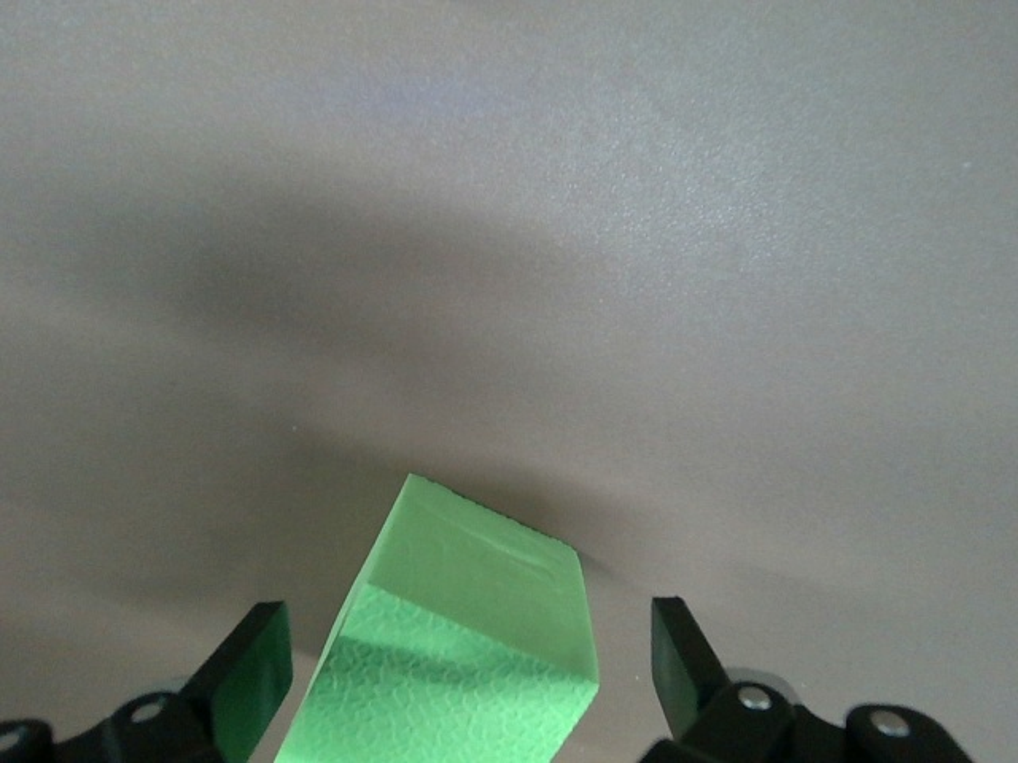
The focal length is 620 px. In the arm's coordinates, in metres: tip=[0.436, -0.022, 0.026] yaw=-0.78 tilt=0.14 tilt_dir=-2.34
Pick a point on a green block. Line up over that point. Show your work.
Green block: at (462, 658)
Going straight down, the gripper lands at: (472, 607)
Offset right in the image ≈ 0.000 m
Offset up in the image ≈ 0.011 m, ignoring height (the point only appears below the landing spot because of the viewpoint)
Image right, in the arm's axes = (cos(yaw), sin(yaw)) = (cos(-0.78), sin(-0.78)) = (0.711, -0.703)
Image up, in the arm's axes = (-sin(yaw), cos(yaw)) = (0.703, 0.711)
Move = offset right × image right + offset up × image up = 0.000 × (0.711, -0.703) + 0.011 × (0.703, 0.711) = (0.008, 0.008) m
Target = tip + move = (0.436, -0.022) + (0.008, 0.008) = (0.444, -0.014) m
Length of the move = √(0.008² + 0.008²) = 0.011 m
Lined up to begin with (within 0.02 m)? 0.011 < 0.02, so yes
